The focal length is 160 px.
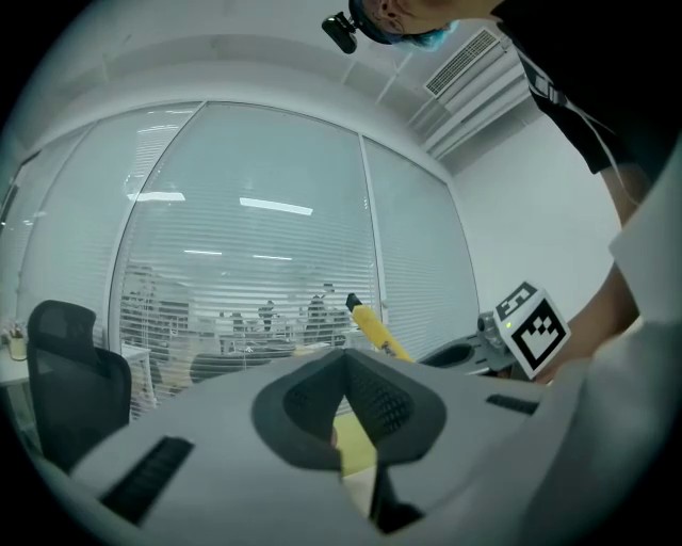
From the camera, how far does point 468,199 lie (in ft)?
4.46

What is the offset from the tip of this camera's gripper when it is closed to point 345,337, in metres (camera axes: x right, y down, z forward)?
(0.005, 0.195, 0.473)

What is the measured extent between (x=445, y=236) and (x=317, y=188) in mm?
977

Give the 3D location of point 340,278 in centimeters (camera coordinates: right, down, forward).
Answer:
(-0.7, 2.7, 63.0)

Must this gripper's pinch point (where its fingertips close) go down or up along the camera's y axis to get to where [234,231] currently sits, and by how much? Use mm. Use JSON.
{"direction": "up", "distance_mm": 195}

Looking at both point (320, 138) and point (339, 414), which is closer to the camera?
point (339, 414)

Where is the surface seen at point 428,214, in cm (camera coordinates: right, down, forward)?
(61.6, -40.8, 102.8)

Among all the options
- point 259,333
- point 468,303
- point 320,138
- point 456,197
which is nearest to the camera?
point 259,333

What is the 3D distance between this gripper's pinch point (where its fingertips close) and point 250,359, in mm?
497

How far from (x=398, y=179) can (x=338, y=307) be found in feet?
3.07

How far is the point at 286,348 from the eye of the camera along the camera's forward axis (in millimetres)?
489

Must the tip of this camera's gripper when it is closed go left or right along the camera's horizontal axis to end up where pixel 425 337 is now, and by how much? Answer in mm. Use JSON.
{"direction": "right", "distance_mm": 427}

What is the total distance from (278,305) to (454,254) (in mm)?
1221

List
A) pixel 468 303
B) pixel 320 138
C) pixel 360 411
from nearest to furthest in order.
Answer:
pixel 360 411 < pixel 320 138 < pixel 468 303

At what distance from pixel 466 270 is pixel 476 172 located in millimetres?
1219

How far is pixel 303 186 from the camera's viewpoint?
656mm

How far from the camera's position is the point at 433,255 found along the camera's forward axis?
0.93 metres

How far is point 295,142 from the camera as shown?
0.70 m

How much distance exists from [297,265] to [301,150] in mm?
615

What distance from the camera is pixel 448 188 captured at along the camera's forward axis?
1.36 metres

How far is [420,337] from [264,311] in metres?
0.72

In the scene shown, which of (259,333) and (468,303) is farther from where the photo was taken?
(468,303)

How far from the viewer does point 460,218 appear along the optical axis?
128.5cm

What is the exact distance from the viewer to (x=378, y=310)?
0.66m

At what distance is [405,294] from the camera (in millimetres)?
749

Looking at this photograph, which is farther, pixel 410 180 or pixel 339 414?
pixel 410 180

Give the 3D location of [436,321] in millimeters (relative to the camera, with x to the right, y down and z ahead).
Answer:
(531, 279, 812)
